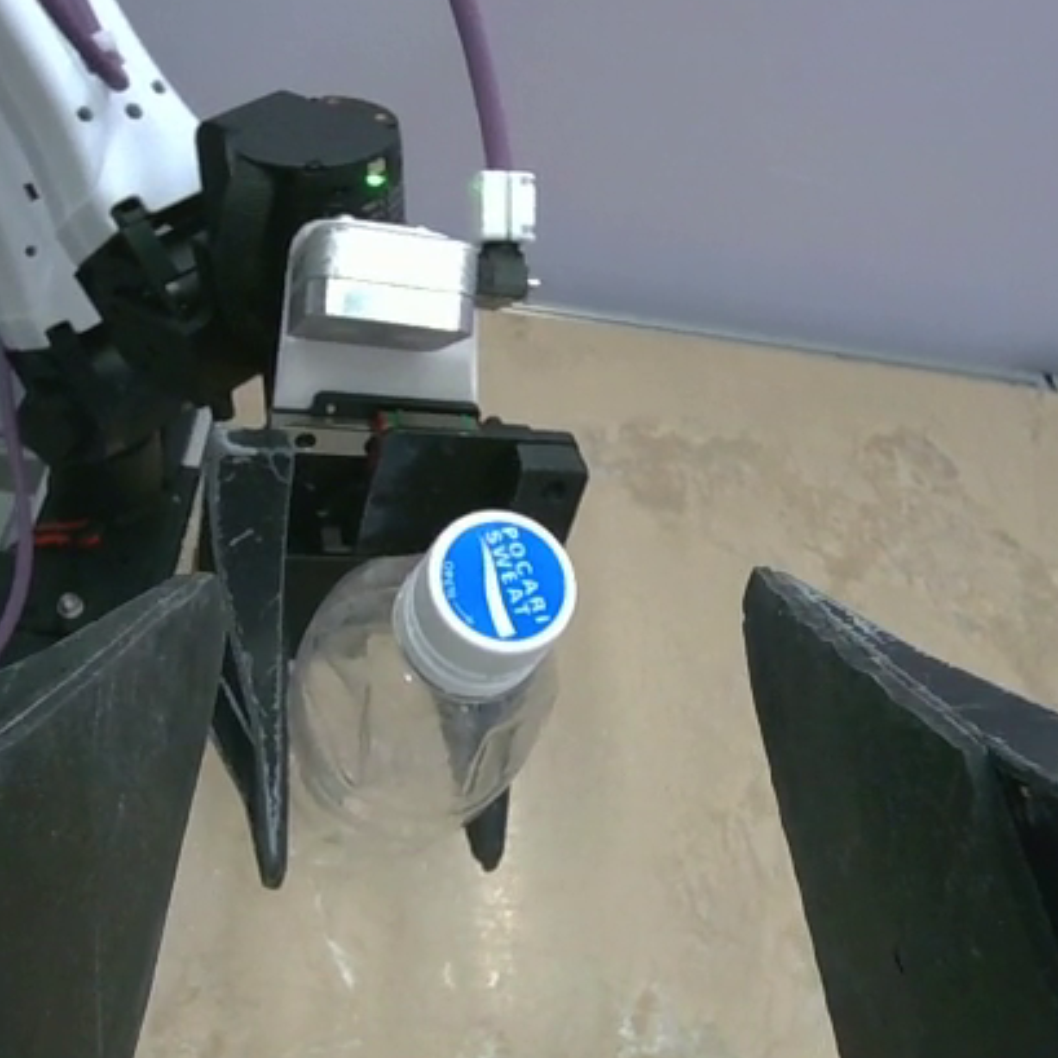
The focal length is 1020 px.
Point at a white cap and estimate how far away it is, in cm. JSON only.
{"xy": [485, 604], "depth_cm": 18.5}
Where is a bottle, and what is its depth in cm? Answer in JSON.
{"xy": [422, 699], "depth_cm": 21.0}
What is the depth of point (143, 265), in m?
0.365
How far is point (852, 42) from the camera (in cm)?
69.3
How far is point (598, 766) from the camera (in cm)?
55.1
